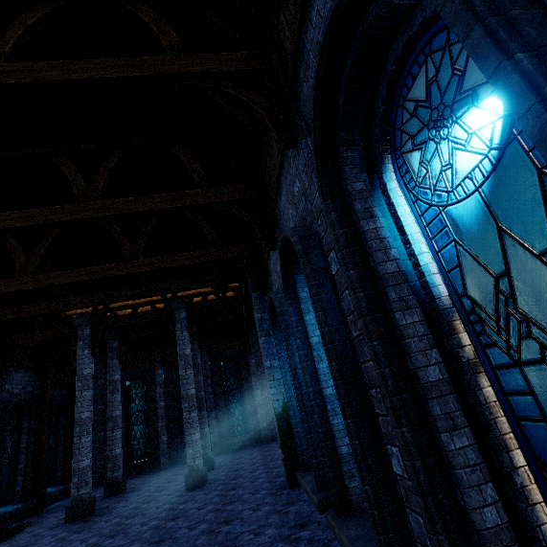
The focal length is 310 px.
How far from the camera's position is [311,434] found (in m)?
5.88

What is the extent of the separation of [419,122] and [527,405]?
2.08 m

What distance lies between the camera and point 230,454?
1759 centimetres

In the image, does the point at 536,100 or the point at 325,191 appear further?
the point at 325,191

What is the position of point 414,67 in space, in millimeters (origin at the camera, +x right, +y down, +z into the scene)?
(1079, -1577, 2307)

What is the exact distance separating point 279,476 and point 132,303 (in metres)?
11.6

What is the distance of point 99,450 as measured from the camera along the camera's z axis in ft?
59.6

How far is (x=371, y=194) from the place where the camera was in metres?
2.73

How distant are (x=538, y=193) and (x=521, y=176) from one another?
0.44ft

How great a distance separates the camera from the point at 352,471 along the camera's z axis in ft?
14.8

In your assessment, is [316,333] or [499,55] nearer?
[499,55]

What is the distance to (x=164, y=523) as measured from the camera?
810cm

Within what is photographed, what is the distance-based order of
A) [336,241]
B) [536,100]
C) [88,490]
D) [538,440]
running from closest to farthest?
1. [536,100]
2. [538,440]
3. [336,241]
4. [88,490]

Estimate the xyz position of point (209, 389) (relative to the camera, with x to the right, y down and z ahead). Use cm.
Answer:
(-410, 742, 1984)

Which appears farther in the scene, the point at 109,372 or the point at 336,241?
the point at 109,372

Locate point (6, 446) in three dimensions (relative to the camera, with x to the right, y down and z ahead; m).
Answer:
(-11.23, 7.28, 13.11)

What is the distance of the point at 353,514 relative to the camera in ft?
14.0

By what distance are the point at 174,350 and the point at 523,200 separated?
2132 centimetres

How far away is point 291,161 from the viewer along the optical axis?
469cm

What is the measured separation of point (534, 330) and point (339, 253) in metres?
1.38

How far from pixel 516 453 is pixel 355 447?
5.06ft

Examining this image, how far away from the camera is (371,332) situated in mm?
2371

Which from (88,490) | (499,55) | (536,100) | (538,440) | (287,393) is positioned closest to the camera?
(536,100)
